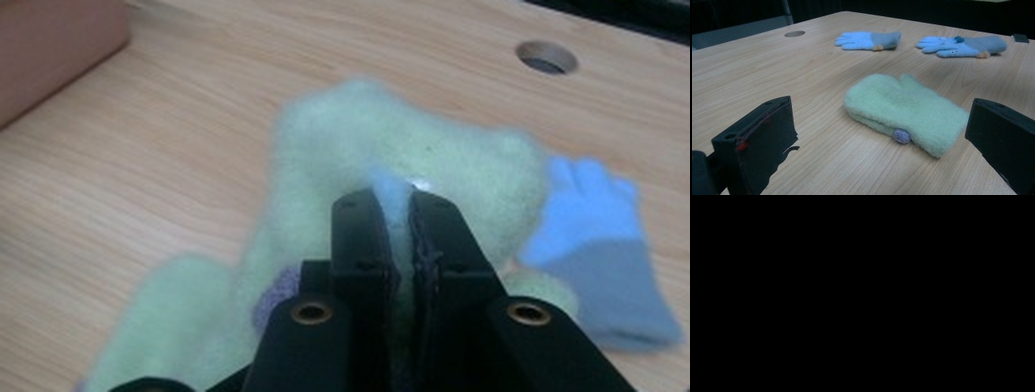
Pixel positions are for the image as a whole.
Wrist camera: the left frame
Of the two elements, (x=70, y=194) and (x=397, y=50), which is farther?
(x=397, y=50)

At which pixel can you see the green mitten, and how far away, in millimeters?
[406,155], 94 millimeters

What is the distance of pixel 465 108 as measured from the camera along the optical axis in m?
0.357

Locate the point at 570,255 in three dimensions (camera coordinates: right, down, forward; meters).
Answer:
(0.115, 0.031, 0.259)

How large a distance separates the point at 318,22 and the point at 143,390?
40.3cm

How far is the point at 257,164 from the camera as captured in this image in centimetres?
30.4

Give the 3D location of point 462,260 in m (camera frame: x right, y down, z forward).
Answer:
(0.017, 0.009, 0.072)

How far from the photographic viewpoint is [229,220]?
0.897 ft

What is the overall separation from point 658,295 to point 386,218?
21.3cm

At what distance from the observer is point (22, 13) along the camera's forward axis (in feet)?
0.941

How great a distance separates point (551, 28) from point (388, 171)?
41.4 centimetres

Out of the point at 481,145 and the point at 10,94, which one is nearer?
the point at 481,145

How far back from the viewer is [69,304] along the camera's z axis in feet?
0.761

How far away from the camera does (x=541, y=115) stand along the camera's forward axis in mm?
358

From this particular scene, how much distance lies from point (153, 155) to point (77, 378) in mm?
138

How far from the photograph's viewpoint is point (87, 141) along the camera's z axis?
0.307 meters

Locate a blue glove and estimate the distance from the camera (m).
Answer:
(600,239), 0.266 m

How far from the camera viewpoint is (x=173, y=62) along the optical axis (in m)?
0.369

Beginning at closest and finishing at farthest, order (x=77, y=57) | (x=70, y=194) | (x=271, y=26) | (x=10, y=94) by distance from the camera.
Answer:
(x=70, y=194)
(x=10, y=94)
(x=77, y=57)
(x=271, y=26)
